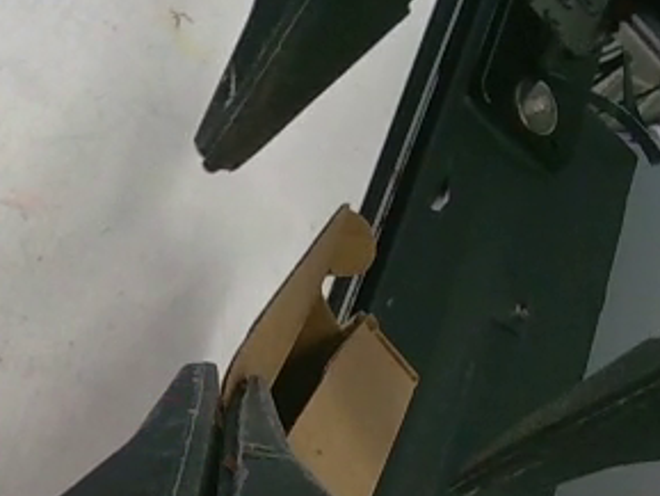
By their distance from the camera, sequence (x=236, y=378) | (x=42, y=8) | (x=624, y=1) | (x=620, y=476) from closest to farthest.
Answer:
1. (x=236, y=378)
2. (x=624, y=1)
3. (x=42, y=8)
4. (x=620, y=476)

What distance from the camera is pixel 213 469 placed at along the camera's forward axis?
100mm

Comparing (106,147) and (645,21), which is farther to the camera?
(106,147)

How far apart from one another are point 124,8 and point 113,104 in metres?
0.038

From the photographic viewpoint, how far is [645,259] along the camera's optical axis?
0.499 m

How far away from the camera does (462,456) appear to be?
386 mm

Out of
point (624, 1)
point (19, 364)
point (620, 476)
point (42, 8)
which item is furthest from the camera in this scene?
point (620, 476)

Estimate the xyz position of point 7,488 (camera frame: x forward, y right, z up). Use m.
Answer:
(0.267, -0.099, -0.074)

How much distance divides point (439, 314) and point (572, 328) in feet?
0.291

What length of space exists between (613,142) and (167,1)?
0.264 m

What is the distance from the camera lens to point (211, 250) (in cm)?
32.9

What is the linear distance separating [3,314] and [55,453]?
0.047 m

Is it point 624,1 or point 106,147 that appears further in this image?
point 106,147

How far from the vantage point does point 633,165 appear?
0.502 metres

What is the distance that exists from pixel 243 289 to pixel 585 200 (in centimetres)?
21.5

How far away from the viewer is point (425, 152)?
0.411m

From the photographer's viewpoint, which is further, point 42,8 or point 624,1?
point 42,8

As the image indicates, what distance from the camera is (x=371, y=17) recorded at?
0.652ft

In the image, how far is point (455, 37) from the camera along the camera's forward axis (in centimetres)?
43.5

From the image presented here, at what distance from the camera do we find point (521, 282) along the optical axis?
43.1cm

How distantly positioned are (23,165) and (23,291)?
0.137ft

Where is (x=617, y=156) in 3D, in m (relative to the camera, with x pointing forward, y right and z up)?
(0.494, 0.152, 0.048)

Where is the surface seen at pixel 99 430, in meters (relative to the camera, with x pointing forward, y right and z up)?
(0.289, -0.076, -0.060)
